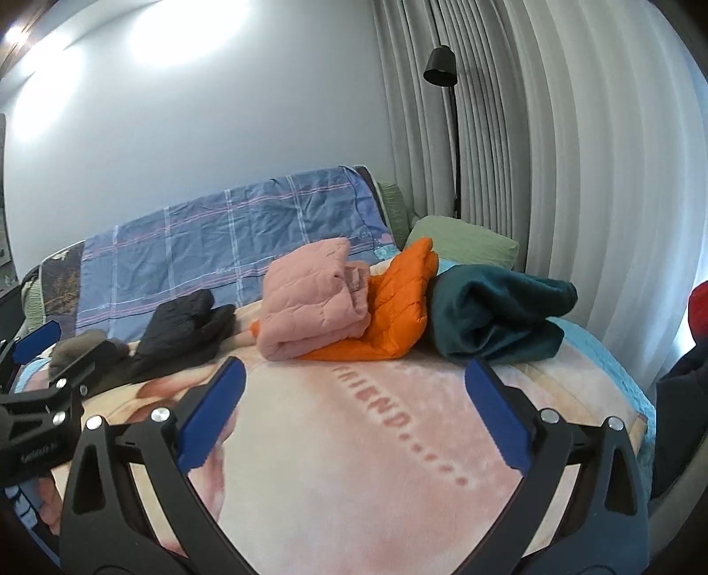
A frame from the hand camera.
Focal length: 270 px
The surface at (358,454) lies at a distance from the surface at (552,263) of about 97.4 cm.
Of the surface at (552,263) and the surface at (294,125), the one farther from the camera is the surface at (294,125).
The segment joining the surface at (403,277) and the surface at (219,485) has a length of 44.5 cm.
In the depth comparison of the surface at (219,485) and the surface at (353,209), the closer one is the surface at (219,485).
